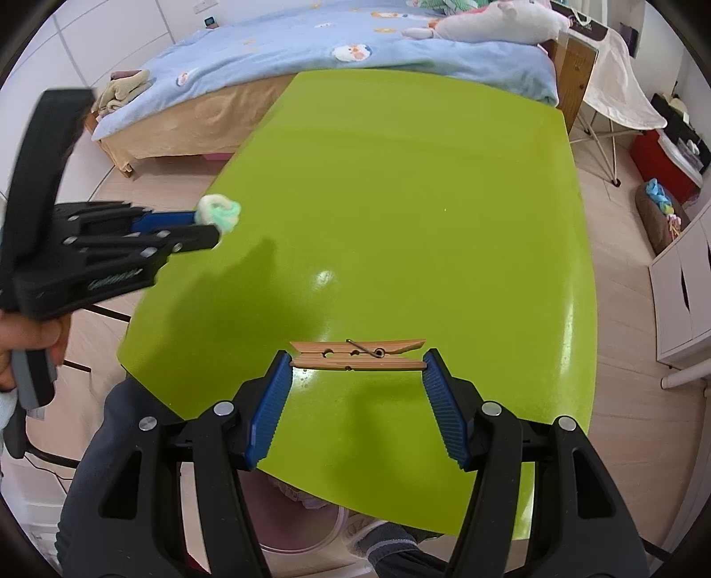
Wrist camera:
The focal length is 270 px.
A string stretched from the wooden clothespin at pixel (357, 354) to point (471, 120) would measure 13 inches.
Looking through the camera, the wooden clothespin at pixel (357, 354) is about 5 inches away.
From where the picture was taken, point (431, 276) is about 8 inches away.
From the look of it, point (309, 82) is 15 inches from the camera.
Between point (581, 330) and point (174, 339), the nearer to the camera turns out to be point (581, 330).
Measured from the camera, point (434, 496) is 5 inches away.
